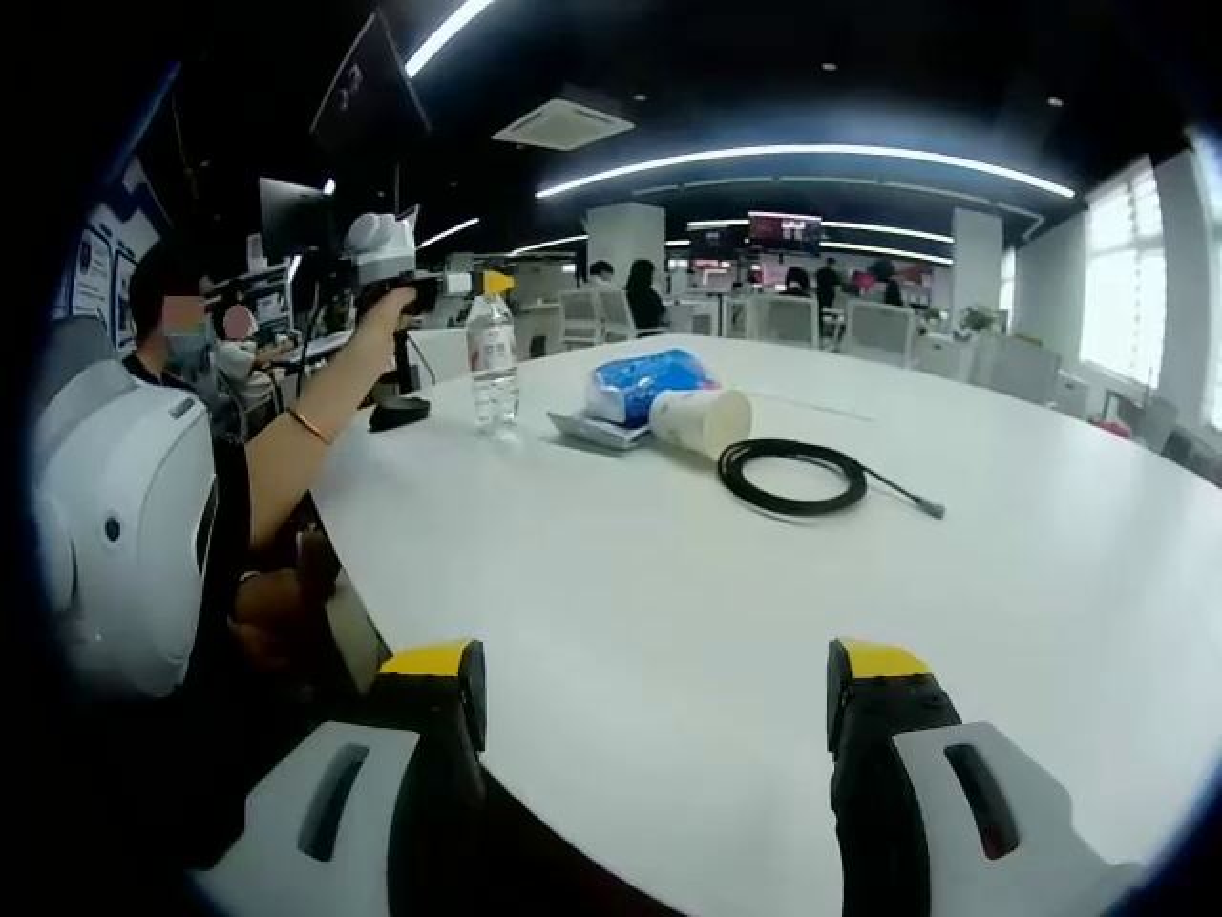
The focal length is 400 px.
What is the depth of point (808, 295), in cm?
244.9
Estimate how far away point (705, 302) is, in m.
3.993
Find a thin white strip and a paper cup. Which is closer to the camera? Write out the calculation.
Thin white strip: at (774, 148), depth: about 314.3 cm
Paper cup: at (697, 421), depth: about 35.9 cm
Depths: 35.9 < 314.3
Closer to the camera: paper cup
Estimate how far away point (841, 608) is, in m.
0.204
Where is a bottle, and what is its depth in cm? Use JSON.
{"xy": [489, 319], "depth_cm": 42.2}
